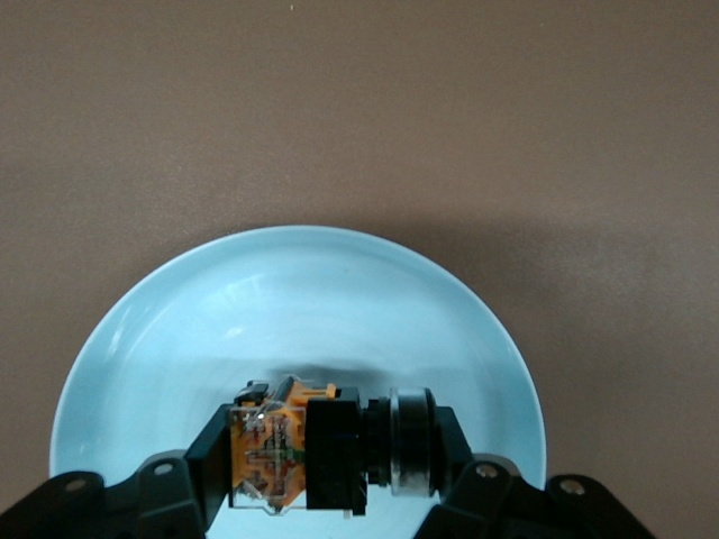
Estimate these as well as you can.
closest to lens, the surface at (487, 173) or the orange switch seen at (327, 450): the orange switch seen at (327, 450)
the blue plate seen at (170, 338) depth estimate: 16 cm
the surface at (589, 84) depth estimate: 17 cm
